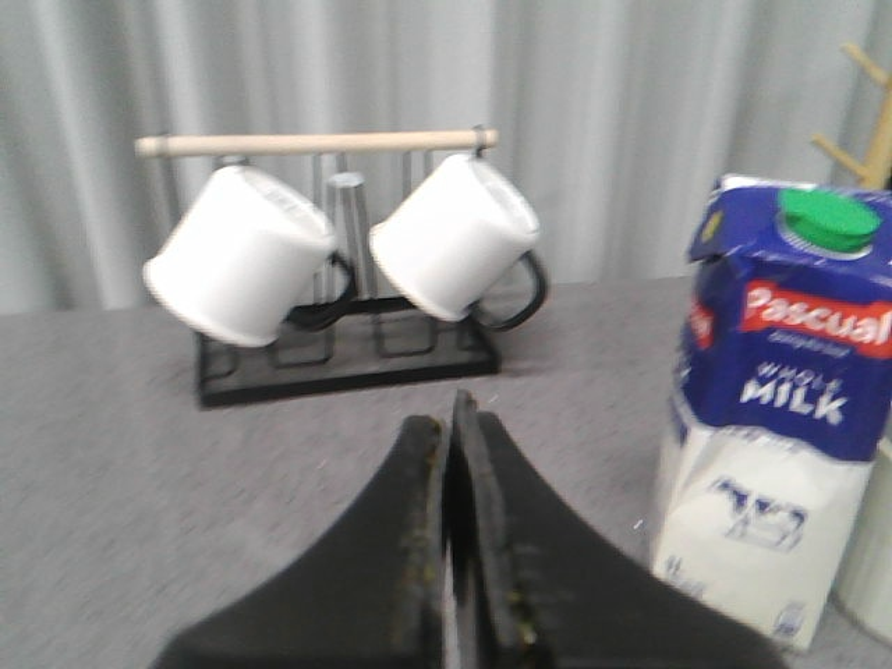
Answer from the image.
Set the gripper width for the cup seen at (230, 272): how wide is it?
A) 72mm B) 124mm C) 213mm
B
